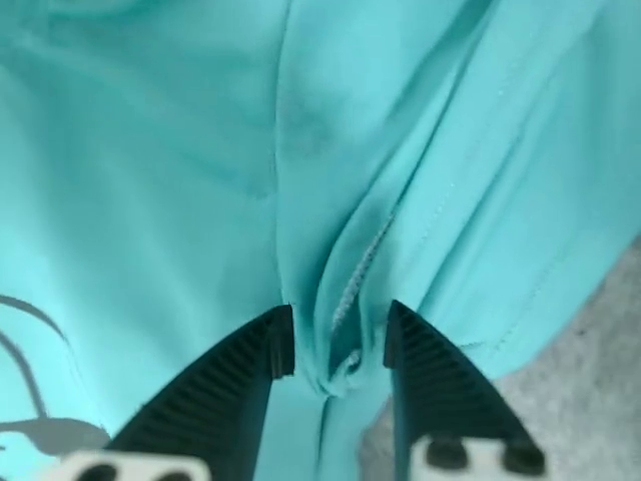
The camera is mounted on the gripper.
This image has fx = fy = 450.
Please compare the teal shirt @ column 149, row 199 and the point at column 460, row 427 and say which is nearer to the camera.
The point at column 460, row 427
